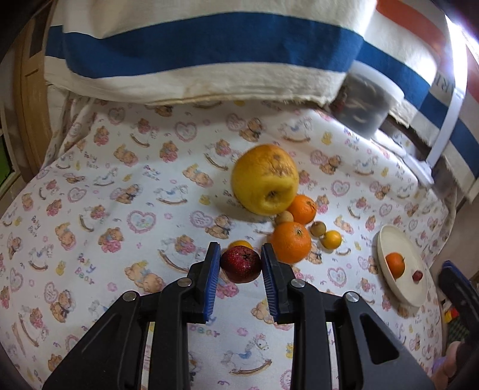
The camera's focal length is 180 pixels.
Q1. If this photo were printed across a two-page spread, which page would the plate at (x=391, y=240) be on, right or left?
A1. right

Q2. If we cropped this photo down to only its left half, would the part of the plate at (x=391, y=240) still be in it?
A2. no

